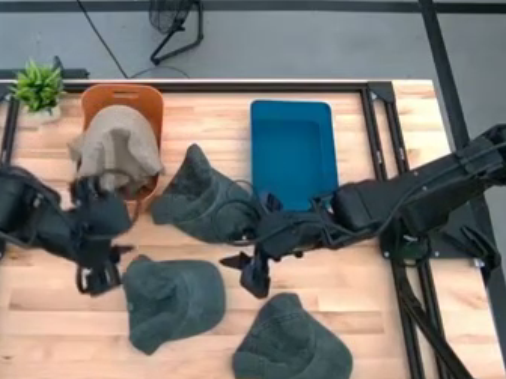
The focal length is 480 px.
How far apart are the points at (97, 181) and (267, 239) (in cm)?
27.0
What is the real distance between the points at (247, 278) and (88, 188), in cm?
27.8
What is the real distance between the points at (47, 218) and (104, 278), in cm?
13.9
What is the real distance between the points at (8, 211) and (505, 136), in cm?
69.0
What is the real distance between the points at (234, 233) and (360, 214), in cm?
24.9
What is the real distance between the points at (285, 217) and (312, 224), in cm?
3.7
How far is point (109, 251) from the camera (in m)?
0.71
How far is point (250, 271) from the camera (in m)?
0.73
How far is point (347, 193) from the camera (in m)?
0.68
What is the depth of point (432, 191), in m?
0.65
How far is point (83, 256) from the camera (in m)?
0.58
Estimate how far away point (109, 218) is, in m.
0.67
